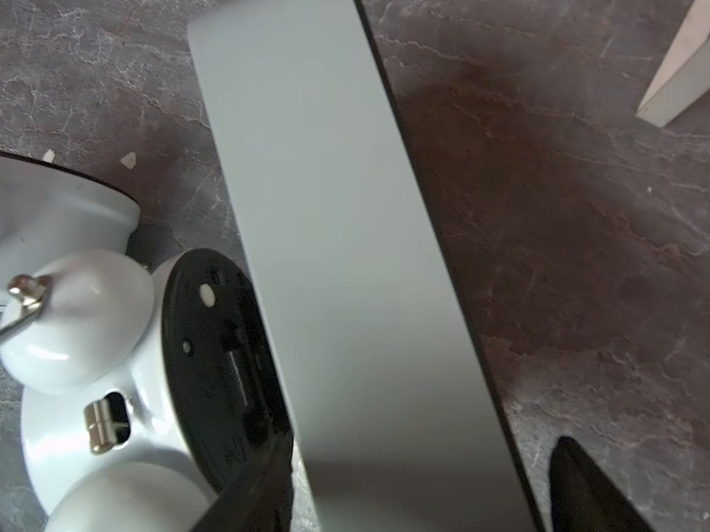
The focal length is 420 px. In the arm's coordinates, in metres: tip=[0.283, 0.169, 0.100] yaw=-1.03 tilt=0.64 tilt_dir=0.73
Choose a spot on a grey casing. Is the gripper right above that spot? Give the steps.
Grey casing: pixel (419, 489)
Going straight down, the gripper lands at: (417, 465)
Error right in the image ≈ 0.001 m
Error up in the image ≈ 0.000 m
Image right, in the arm's axes = (cos(yaw), sin(yaw)) = (cos(-1.03), sin(-1.03)) = (0.515, -0.857)
Image up, in the arm's axes = (-sin(yaw), cos(yaw)) = (0.857, 0.515)
Move = error right · image right + error up · image up = 0.001 · (0.515, -0.857) + 0.000 · (0.857, 0.515) = (0.001, -0.001) m
New position = tip + move = (0.283, 0.169) + (0.001, -0.001) = (0.284, 0.168) m
Length of the move = √(0.001² + (-0.001)²) = 0.001 m
Lined up (within 0.02 m)? 0.001 < 0.02, so yes
